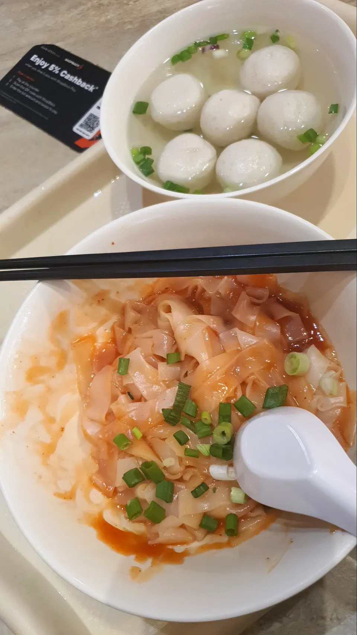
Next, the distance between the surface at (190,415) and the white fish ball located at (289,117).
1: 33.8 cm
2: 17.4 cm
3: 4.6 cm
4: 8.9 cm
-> 2
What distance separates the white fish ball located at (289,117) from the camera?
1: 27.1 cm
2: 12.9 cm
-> 1
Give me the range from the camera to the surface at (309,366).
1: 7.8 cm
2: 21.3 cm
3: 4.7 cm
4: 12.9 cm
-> 2
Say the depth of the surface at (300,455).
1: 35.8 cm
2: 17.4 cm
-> 2
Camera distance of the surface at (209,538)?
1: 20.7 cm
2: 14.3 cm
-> 1
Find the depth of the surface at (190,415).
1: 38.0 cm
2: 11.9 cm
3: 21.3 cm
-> 3
